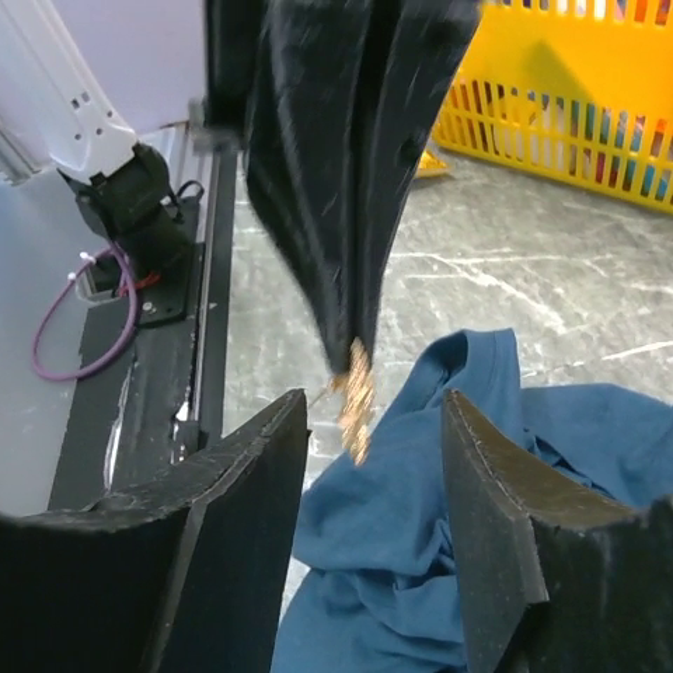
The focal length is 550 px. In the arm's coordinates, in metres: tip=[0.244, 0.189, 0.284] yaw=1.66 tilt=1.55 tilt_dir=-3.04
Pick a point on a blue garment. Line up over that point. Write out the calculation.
Blue garment: at (373, 609)
Where the gripper would land: (434, 568)
Offset right in the image ≈ -0.035 m
Offset up in the image ≈ -0.013 m
Image right, in the arm's axes = (cos(yaw), sin(yaw)) = (cos(1.66), sin(1.66)) = (-0.089, 0.996)
Image up, in the arm's axes = (-sin(yaw), cos(yaw)) = (-0.996, -0.089)
Move = offset right × image right + offset up × image up = -0.035 × (-0.089, 0.996) + (-0.013) × (-0.996, -0.089) = (0.016, -0.034) m
Target = tip + move = (0.244, 0.189) + (0.016, -0.034) = (0.260, 0.155) m
Distance to move = √(0.016² + (-0.034)²) = 0.038 m
Already lined up (within 0.02 m)? 0.038 ≥ 0.02, so no
